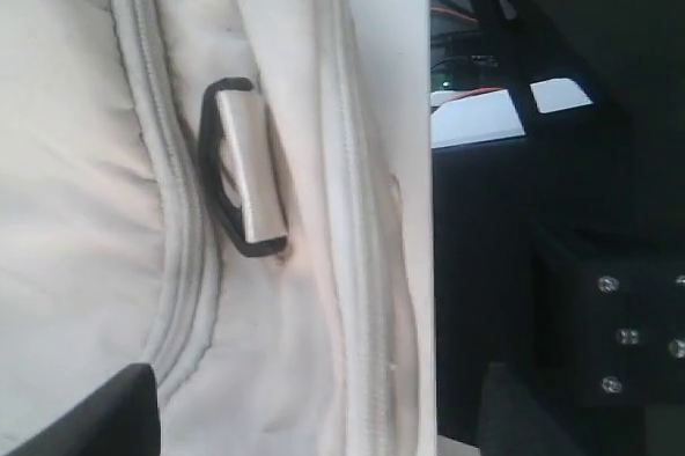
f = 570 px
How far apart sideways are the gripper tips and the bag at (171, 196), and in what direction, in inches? left by 1.7 in
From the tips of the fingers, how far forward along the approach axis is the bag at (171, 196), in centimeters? around 6.2 cm
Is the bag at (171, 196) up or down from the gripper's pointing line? up
